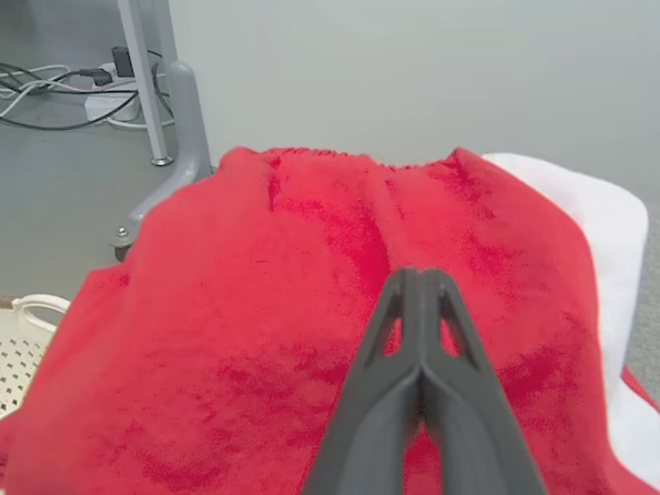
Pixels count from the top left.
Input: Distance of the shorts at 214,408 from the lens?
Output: 136 mm
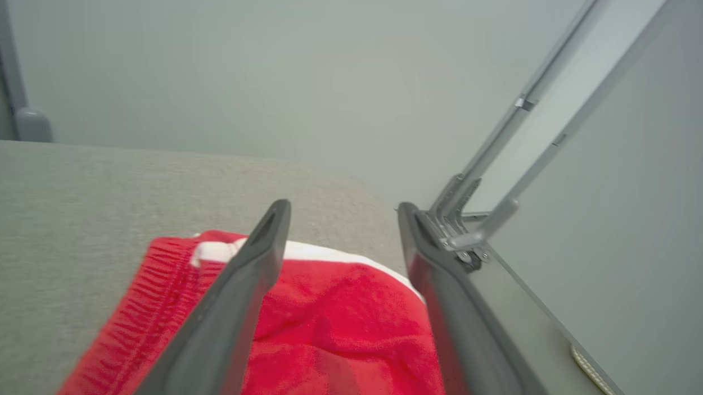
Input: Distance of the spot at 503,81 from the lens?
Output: 615 mm
